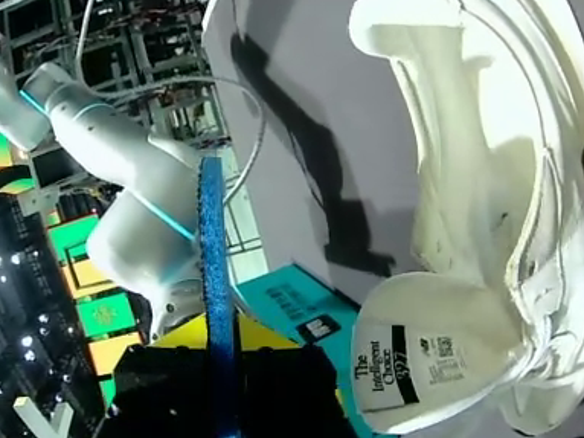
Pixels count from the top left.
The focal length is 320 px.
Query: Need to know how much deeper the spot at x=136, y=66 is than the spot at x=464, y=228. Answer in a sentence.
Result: Along the viewing axis, the spot at x=136, y=66 lies beyond the spot at x=464, y=228 by 1711 mm.
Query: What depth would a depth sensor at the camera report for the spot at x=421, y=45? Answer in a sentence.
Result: The spot at x=421, y=45 has a depth from the camera of 118 mm.
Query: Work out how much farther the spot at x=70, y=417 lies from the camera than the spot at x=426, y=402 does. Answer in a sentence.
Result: Behind the spot at x=426, y=402, at a greater camera distance, sits the spot at x=70, y=417, by 4329 mm.
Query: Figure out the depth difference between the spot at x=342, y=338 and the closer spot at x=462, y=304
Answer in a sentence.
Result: The range offset of the spot at x=342, y=338 beyond the spot at x=462, y=304 is 279 mm.
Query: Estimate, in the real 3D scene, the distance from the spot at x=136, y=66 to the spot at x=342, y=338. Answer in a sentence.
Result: From the spot at x=136, y=66 to the spot at x=342, y=338 it is 2206 mm.
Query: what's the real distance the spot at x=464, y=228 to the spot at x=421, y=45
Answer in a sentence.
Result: The direct distance between the spot at x=464, y=228 and the spot at x=421, y=45 works out to 98 mm.
